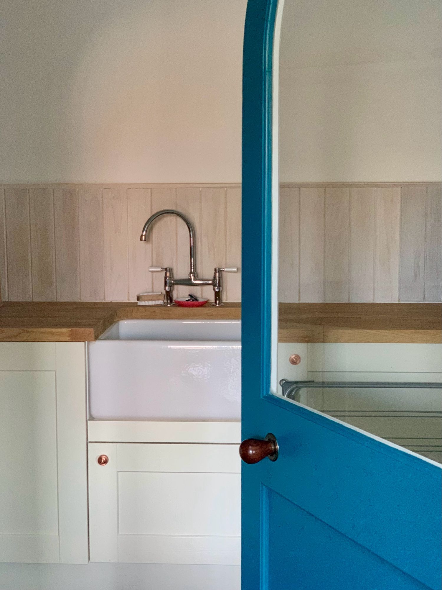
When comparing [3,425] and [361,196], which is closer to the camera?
[361,196]

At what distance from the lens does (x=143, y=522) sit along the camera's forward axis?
1.79 m

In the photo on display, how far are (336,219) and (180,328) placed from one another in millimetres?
1408

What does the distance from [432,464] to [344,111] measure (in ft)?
1.67

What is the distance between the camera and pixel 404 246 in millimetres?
786

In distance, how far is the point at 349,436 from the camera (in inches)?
32.1

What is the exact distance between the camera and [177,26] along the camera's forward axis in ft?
7.56

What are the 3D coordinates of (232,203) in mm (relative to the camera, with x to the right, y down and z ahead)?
(46, -363, 2357)

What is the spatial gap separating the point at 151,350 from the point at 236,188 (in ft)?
2.85

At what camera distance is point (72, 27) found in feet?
7.61

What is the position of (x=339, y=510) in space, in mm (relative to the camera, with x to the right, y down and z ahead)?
(166, 303, 834)

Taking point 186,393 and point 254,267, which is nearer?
point 254,267

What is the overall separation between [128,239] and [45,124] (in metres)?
0.55

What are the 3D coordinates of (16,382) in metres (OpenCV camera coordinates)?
(-0.60, 0.26, 1.75)

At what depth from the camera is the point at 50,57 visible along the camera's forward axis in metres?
2.33

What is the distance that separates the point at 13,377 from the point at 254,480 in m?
0.99

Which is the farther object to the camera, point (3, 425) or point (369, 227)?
point (3, 425)

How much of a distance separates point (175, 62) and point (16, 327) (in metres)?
1.23

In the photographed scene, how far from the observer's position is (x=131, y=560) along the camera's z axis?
1799 mm

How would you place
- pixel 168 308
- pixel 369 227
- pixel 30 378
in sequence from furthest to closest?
pixel 168 308 → pixel 30 378 → pixel 369 227

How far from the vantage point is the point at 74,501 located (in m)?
1.77

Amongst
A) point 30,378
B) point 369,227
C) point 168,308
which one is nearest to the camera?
point 369,227

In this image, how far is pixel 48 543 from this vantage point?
1777mm
